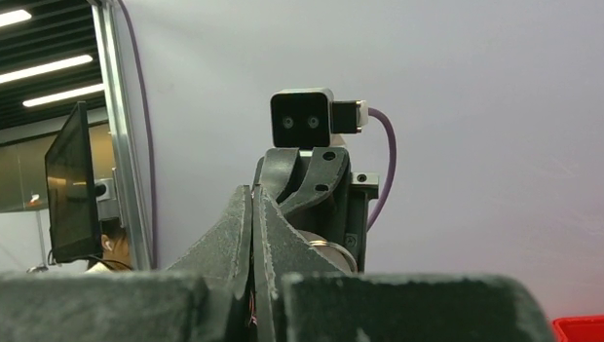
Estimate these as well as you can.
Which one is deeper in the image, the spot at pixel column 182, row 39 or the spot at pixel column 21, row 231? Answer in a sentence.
Checking the spot at pixel column 21, row 231 against the spot at pixel column 182, row 39, the farther from the camera turns out to be the spot at pixel column 21, row 231.
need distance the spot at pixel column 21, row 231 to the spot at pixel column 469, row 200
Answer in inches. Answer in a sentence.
The distance from the spot at pixel column 21, row 231 to the spot at pixel column 469, row 200 is 167.8 inches.
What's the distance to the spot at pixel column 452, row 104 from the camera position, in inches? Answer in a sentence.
Measured from the camera, the spot at pixel column 452, row 104 is 27.2 inches away.
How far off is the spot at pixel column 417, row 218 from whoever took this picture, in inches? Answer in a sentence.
The depth at the spot at pixel column 417, row 218 is 27.1 inches.
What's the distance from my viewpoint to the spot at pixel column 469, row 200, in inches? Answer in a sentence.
Seen from the camera, the spot at pixel column 469, row 200 lies at a depth of 27.0 inches.
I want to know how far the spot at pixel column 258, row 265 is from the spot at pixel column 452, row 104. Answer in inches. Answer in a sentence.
The segment joining the spot at pixel column 258, row 265 and the spot at pixel column 452, row 104 has a length of 26.3 inches.
